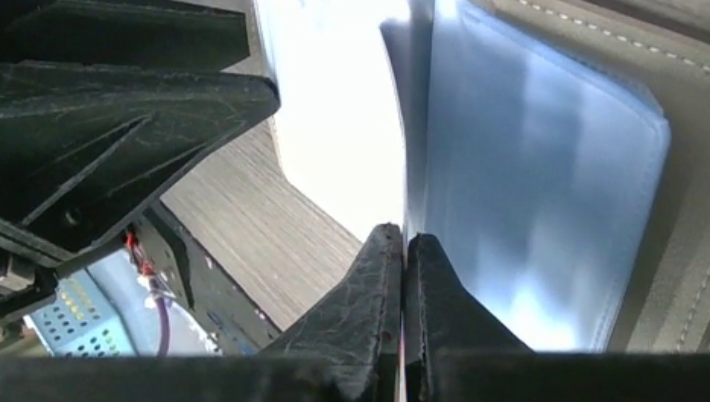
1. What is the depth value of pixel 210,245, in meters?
0.401 m
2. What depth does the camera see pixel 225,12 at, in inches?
8.4 in
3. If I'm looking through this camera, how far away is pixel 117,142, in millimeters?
193 mm
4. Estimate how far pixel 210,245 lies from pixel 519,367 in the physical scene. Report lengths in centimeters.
37.9 cm
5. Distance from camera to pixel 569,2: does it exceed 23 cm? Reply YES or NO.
NO
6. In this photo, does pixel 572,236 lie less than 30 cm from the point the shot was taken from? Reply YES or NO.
YES
